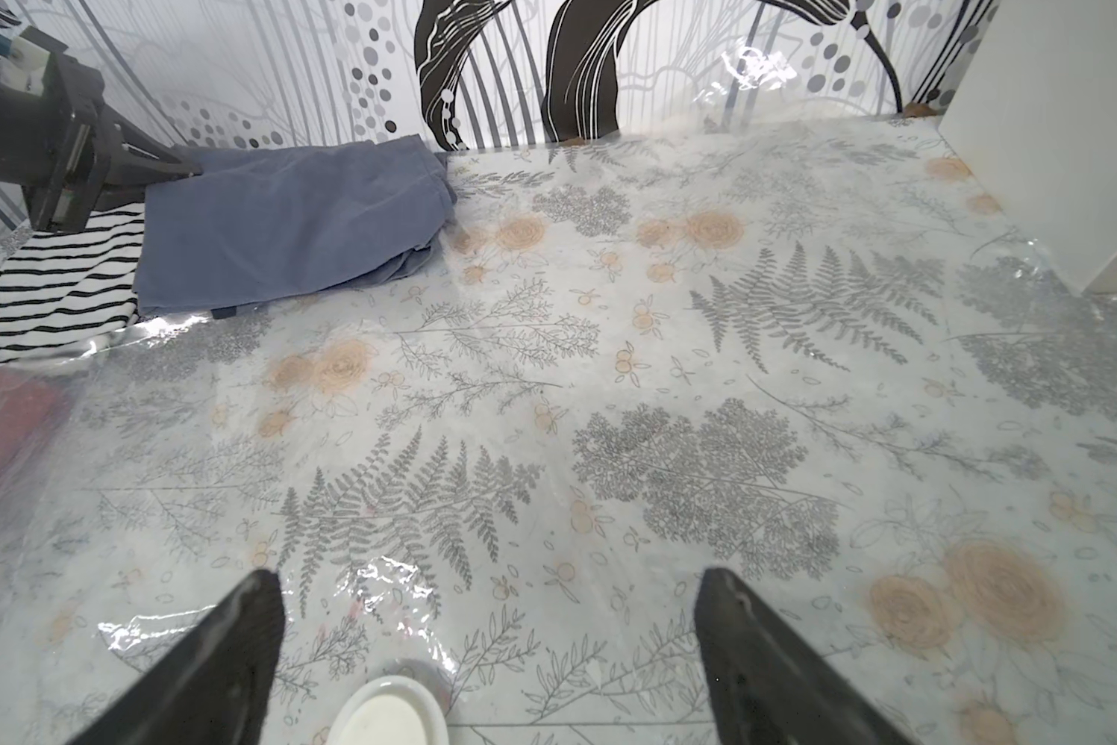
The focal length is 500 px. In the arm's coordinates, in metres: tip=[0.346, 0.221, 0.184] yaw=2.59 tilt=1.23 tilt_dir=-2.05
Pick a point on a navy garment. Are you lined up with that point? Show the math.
Navy garment: at (289, 222)
Where the gripper would land if lowered straight down: (571, 724)
Error right in the picture ≈ -0.196 m
Error up in the picture ≈ 0.308 m
Picture right, in the arm's axes = (cos(yaw), sin(yaw)) = (cos(2.59), sin(2.59)) = (-0.852, 0.524)
Picture up, in the arm's axes = (-sin(yaw), cos(yaw)) = (-0.524, -0.852)
Move = error right × picture right + error up × picture up = -0.196 × (-0.852, 0.524) + 0.308 × (-0.524, -0.852) = (0.006, -0.365) m
New position = tip + move = (0.346, 0.221) + (0.006, -0.365) = (0.352, -0.144) m
Length of the move = √(0.006² + (-0.365)²) = 0.365 m
Lined up (within 0.02 m)? 0.365 ≥ 0.02, so no
